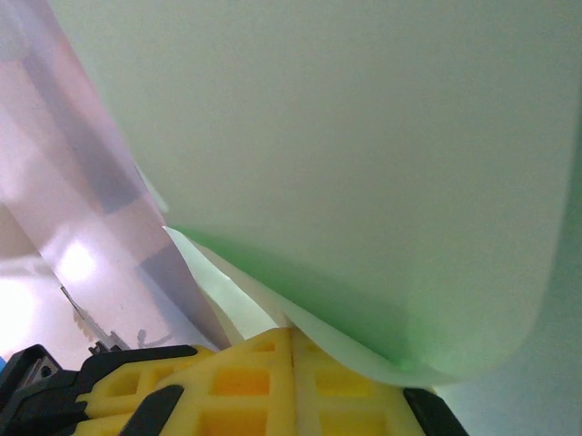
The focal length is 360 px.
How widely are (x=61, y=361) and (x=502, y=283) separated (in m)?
0.79

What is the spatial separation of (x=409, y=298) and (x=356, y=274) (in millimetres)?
12

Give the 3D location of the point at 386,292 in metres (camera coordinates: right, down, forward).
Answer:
(0.020, 0.015, 0.072)

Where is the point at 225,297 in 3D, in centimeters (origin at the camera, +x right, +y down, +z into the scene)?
(-2.0, 2.5, 11.4)

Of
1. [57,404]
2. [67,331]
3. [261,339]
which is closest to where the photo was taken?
[261,339]

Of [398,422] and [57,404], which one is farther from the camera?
[57,404]

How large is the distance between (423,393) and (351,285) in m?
0.02

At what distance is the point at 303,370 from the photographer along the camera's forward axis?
69 millimetres

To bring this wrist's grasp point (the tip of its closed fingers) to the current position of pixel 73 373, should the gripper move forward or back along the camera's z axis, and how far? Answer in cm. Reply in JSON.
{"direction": "forward", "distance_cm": 2.9}

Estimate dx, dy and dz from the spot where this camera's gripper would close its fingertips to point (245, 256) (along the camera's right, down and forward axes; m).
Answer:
(-0.013, -0.023, 0.002)

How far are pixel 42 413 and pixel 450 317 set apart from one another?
0.12 meters

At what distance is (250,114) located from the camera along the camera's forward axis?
7.6 cm

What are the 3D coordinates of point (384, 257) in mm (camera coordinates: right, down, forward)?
(18, 8, 69)

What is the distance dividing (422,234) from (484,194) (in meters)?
0.01

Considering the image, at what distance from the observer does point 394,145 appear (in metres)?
0.06

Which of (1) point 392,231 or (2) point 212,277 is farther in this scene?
(2) point 212,277

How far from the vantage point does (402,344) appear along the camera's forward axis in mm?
76

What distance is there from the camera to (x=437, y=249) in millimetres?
62

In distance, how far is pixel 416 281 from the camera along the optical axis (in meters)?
0.07

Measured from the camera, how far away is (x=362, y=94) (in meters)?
0.06

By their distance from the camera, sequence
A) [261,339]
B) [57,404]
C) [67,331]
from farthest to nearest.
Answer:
[67,331] > [57,404] > [261,339]

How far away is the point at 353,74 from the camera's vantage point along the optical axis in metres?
0.06

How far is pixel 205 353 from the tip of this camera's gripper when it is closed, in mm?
55

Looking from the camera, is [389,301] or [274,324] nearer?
[389,301]

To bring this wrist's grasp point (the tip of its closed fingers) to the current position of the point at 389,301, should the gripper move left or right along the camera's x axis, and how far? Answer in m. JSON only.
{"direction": "right", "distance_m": 0.019}

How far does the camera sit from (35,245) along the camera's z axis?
21.12 inches
